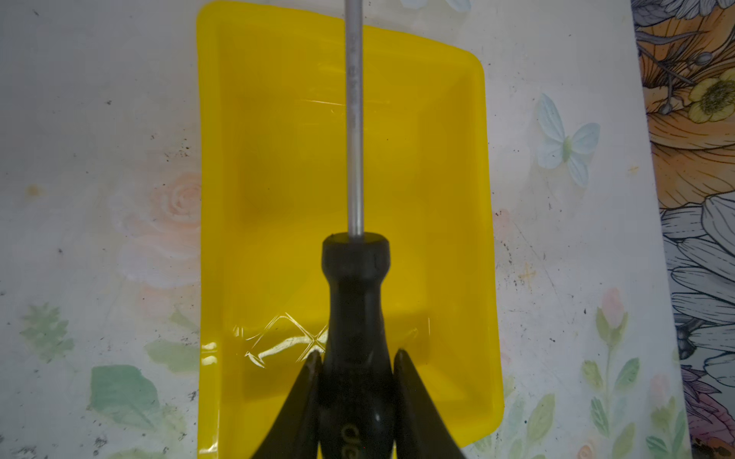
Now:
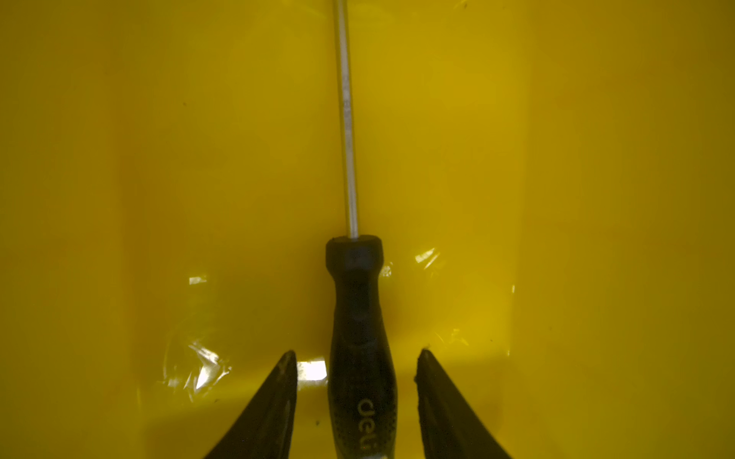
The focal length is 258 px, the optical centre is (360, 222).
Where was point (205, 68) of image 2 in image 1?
[280, 176]
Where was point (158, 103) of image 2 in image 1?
[261, 191]
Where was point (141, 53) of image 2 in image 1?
[256, 172]
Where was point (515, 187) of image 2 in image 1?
[424, 222]
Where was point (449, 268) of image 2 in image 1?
[395, 264]
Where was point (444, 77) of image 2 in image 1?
[384, 174]
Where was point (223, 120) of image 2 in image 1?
[287, 197]
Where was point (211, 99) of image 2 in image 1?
[282, 188]
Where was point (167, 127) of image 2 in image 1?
[264, 201]
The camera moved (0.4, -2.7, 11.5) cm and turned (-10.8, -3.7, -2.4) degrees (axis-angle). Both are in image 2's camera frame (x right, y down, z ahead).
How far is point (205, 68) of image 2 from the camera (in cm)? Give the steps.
Same point in image 1: (280, 176)
Lens distortion: small, but non-square pixels can throw off triangulation
Depth ~ 9.0 cm
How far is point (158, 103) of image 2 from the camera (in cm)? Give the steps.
Same point in image 1: (261, 191)
Lens distortion: small
Without the rotation = (261, 191) rotated by (10.8, 3.7, 2.4) degrees = (278, 137)
Parallax in x = 278 - 158 = 120 px
Pixels from centre = 278 - 360 = -82 px
Depth = (focal length * move right - pixels from centre * move ahead) / parallax = (258 * 0.4 - (-82) * 11.5) / 120 = (103.2 - (-943)) / 120 = 1046.2 / 120 = 8.7 cm
